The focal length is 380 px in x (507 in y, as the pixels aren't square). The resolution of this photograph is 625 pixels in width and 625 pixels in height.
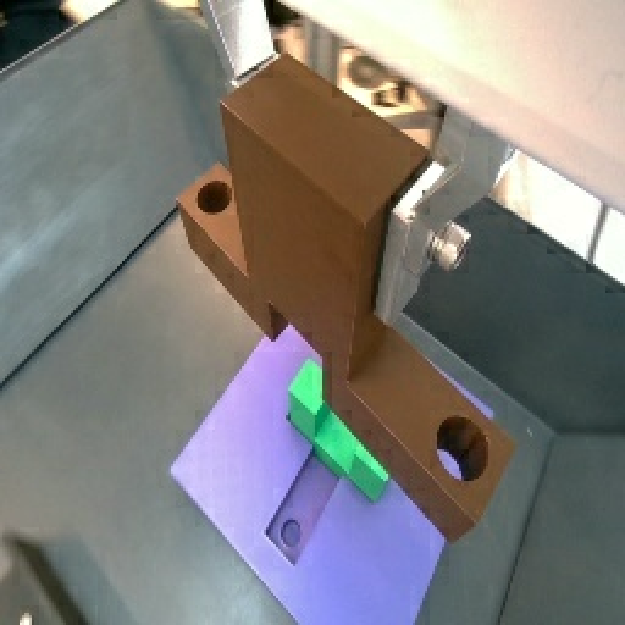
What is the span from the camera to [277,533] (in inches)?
13.93

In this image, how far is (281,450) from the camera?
366 millimetres

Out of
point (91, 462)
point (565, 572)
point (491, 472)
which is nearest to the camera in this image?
point (491, 472)

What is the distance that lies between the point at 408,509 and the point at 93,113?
1.673ft

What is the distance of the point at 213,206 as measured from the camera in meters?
0.221

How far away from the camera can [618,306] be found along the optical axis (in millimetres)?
344

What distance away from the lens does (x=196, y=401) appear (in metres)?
0.440

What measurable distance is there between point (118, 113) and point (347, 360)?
0.494 m

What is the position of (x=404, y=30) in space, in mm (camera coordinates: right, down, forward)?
(19, -40, 72)

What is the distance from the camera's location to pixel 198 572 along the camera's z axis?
0.369m

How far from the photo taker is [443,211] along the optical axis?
0.104 meters

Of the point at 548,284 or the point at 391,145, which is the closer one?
the point at 391,145

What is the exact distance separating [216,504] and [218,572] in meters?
0.066

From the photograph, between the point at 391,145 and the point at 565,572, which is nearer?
the point at 391,145

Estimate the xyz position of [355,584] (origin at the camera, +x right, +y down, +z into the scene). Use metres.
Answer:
(0.042, 0.173, 0.320)

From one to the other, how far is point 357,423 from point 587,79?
128mm

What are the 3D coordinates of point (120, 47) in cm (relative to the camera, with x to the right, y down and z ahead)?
(-24.3, -26.2, 49.7)

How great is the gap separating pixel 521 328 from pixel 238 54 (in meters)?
0.386

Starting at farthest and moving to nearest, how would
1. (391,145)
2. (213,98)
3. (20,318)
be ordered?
(213,98)
(20,318)
(391,145)

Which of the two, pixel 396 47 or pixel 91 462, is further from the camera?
pixel 91 462

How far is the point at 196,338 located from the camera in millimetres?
474

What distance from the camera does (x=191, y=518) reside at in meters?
0.388

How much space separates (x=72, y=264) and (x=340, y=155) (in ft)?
1.565
